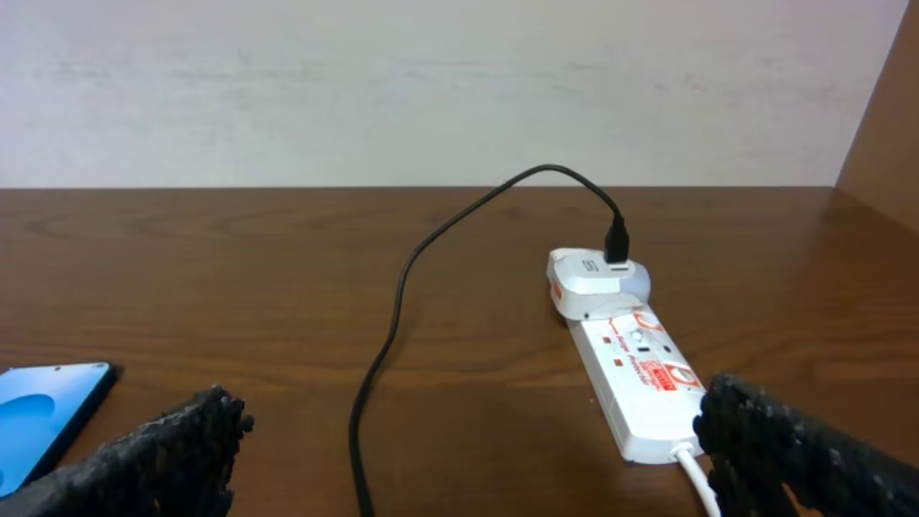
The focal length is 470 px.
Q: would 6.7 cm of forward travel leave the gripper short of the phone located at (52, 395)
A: yes
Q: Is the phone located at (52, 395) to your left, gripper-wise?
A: yes
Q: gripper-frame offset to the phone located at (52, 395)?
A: left by 26.0 cm / down by 13.4 cm / forward by 16.0 cm
